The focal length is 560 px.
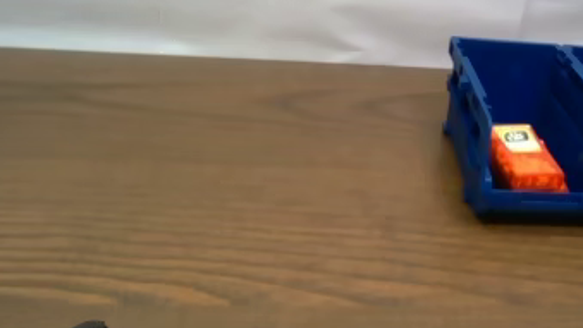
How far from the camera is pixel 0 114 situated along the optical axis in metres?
0.513

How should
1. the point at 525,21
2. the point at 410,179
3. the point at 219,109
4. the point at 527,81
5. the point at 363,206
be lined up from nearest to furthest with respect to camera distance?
the point at 363,206 < the point at 410,179 < the point at 527,81 < the point at 219,109 < the point at 525,21

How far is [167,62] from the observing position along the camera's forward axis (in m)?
0.609

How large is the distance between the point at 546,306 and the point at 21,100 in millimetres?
468

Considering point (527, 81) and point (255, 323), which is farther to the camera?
point (527, 81)

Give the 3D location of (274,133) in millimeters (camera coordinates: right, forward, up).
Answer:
(-13, 488, 27)

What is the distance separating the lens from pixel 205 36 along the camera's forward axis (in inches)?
23.92

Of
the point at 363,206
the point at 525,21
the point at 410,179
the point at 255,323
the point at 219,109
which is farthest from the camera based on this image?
the point at 525,21

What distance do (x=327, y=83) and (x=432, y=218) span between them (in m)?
0.228

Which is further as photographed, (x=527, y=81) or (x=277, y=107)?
(x=277, y=107)

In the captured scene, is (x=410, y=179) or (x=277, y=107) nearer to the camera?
(x=410, y=179)

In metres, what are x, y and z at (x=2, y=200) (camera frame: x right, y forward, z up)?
(-0.195, 0.413, -0.025)

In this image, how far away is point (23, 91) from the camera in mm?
551

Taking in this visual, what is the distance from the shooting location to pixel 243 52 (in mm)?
613

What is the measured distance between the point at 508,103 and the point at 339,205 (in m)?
0.193

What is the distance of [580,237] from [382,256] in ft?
0.469

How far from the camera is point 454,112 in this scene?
43.9cm

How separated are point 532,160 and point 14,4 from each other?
1.747ft

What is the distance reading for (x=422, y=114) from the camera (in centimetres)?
51.7

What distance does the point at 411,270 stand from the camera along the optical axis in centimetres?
34.5

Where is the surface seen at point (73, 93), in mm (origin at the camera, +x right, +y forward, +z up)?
(-199, 548, 65)

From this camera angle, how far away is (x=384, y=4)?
1.864ft

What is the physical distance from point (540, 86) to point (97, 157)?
37.1 cm
